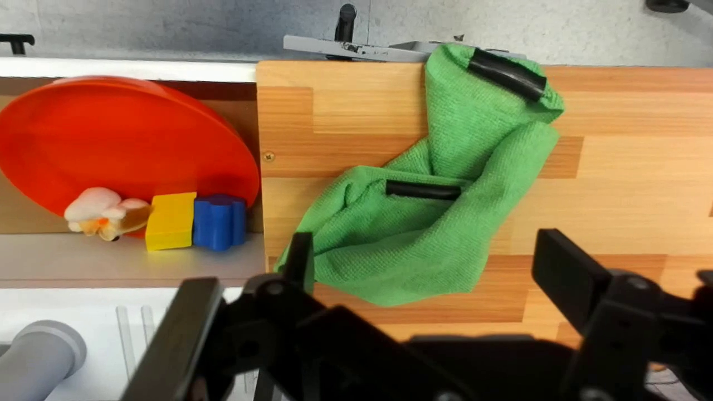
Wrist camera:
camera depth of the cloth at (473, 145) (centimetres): 27.1
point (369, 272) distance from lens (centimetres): 26.0
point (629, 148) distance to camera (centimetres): 29.3
